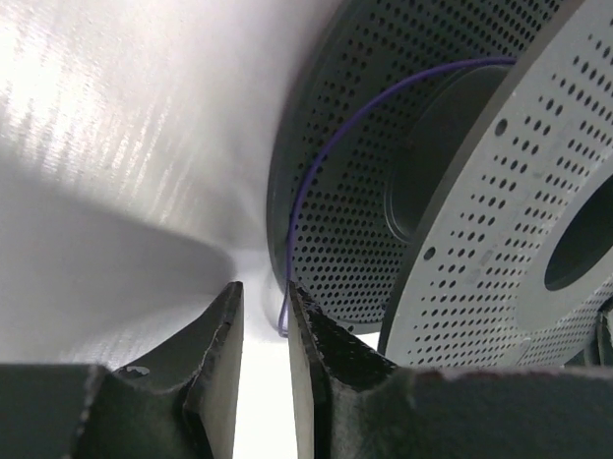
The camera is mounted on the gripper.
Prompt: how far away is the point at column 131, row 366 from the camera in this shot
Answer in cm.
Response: 6.9 centimetres.

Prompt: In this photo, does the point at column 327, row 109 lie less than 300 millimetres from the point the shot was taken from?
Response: Yes.

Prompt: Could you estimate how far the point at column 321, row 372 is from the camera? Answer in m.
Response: 0.070 metres.

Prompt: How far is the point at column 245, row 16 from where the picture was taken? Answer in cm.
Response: 12.0 centimetres.

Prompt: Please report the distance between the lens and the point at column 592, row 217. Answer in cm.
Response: 18.5 centimetres.

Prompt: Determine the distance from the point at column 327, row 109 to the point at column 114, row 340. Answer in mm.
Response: 102 millimetres.

